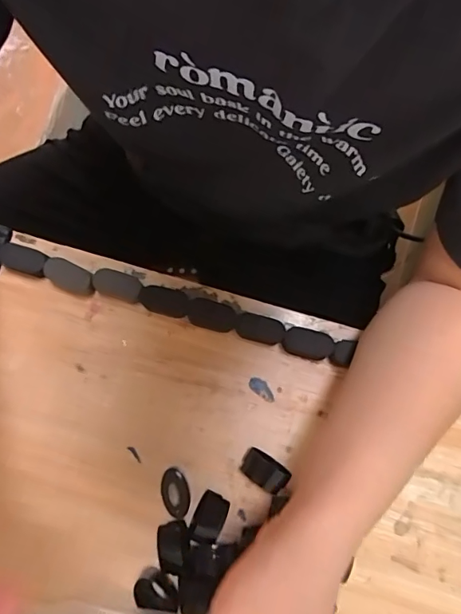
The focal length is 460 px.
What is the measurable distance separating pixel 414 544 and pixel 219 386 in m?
0.177

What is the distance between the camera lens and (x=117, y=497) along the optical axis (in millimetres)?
325

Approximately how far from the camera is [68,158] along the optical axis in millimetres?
530

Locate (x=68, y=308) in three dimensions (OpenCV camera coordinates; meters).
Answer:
(-0.126, 0.001, 0.357)

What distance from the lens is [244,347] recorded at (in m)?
0.354

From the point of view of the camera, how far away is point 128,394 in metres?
0.342

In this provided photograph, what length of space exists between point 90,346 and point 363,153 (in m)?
0.236

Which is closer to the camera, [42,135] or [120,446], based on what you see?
[120,446]

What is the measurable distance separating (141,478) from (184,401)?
0.204 feet

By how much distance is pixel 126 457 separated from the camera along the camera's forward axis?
0.333 meters

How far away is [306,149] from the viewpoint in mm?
301

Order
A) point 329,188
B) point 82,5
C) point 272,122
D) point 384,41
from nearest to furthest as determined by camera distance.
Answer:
point 384,41 → point 82,5 → point 272,122 → point 329,188

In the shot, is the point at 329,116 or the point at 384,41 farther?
the point at 329,116

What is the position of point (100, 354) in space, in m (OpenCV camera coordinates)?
(-0.100, 0.036, 0.348)

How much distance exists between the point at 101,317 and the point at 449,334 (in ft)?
0.801

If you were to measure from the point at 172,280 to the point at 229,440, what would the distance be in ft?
0.427

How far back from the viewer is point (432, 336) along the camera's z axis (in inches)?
10.94

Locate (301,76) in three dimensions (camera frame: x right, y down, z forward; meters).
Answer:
(0.034, -0.111, 0.219)

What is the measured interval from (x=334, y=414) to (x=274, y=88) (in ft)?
0.609

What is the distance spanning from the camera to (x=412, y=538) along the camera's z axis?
1.063 ft

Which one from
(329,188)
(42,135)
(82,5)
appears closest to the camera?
(82,5)

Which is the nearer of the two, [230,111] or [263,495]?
[230,111]

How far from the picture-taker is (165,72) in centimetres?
26.4
